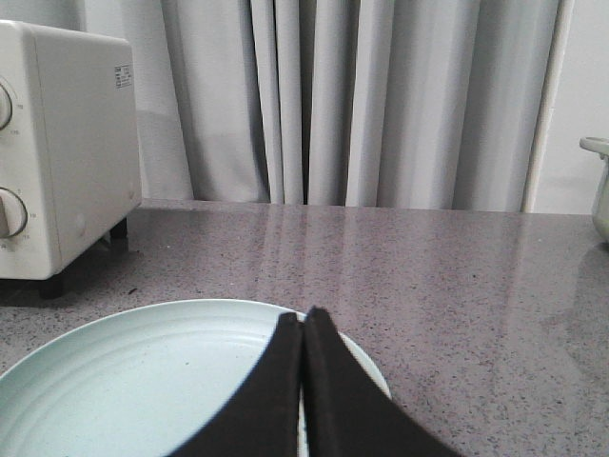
### Depth check: which is nearer the camera, the pale green plate @ (144, 382) or pixel (108, 124)?
the pale green plate @ (144, 382)

### What's the straight distance from the pale green plate @ (144, 382) over to pixel (526, 368)?
~9.5 inches

### Measure the straight-line distance from pixel (71, 224) to pixel (379, 373).
~10.4 inches

### Say how far pixel (308, 91) is from pixel (108, 124).
~12.4 inches

### Check which of pixel (351, 110) and pixel (71, 224) is farther from the camera.
pixel (351, 110)

### Out of pixel (308, 91) and pixel (40, 165), which is closer in?
pixel (40, 165)

### Tell me which of pixel (526, 368) and pixel (379, 373) sits nearer to the lens.
pixel (379, 373)

